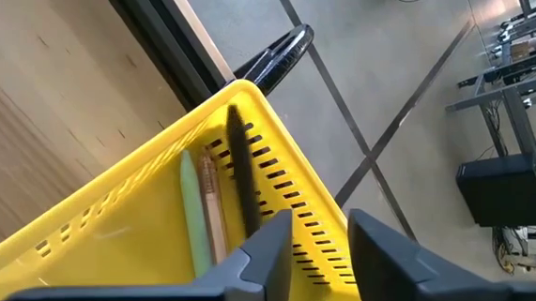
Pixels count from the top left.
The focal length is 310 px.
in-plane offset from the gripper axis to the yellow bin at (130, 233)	0.09 metres to the left / 0.02 metres down
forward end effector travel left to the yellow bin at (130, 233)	0.03 metres
